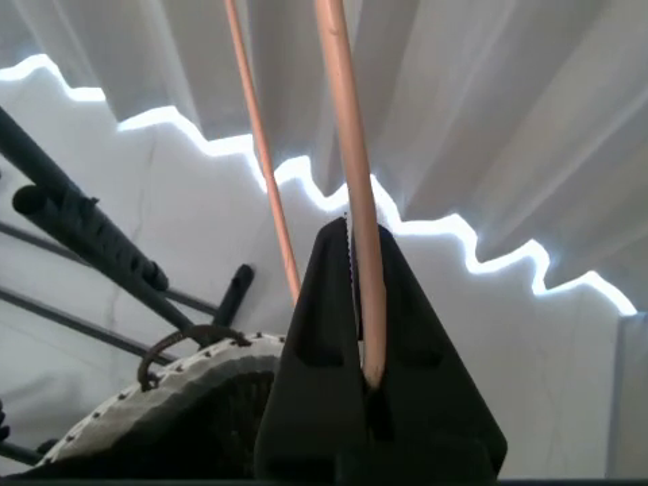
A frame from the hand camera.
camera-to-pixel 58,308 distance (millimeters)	1009
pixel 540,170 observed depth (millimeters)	842
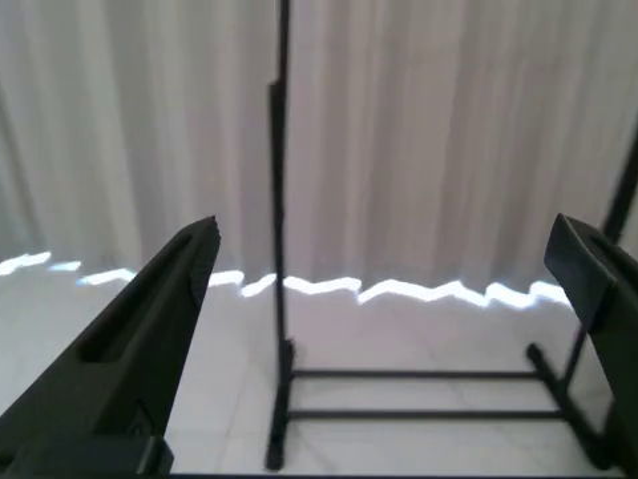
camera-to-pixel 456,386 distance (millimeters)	1138
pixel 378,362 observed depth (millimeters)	1224
